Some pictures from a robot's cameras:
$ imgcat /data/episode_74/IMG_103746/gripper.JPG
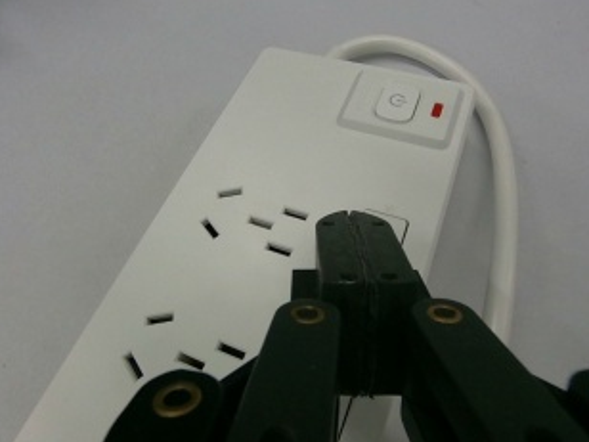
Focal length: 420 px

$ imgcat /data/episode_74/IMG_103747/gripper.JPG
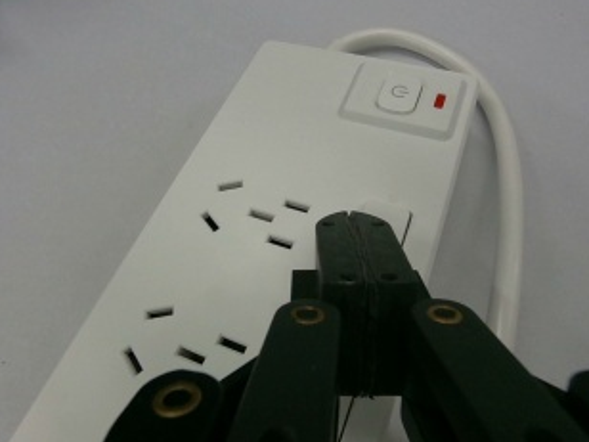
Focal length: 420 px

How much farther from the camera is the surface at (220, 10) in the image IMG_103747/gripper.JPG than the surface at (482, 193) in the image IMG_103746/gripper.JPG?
7.5 centimeters
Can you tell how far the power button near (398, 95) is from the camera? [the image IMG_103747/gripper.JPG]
13.9 centimeters
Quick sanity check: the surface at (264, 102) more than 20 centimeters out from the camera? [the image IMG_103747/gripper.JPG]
No
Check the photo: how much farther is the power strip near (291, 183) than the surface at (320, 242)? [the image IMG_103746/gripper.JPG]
4.4 centimeters
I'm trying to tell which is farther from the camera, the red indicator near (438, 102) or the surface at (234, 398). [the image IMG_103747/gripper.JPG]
The red indicator near (438, 102)
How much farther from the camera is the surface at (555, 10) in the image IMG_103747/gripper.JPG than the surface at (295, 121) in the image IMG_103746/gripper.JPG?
4.4 centimeters
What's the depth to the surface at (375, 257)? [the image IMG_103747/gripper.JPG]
8.1 centimeters
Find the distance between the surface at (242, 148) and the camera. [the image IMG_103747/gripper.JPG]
14.0 centimeters
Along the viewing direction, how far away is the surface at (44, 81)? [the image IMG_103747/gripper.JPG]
21.5 centimeters
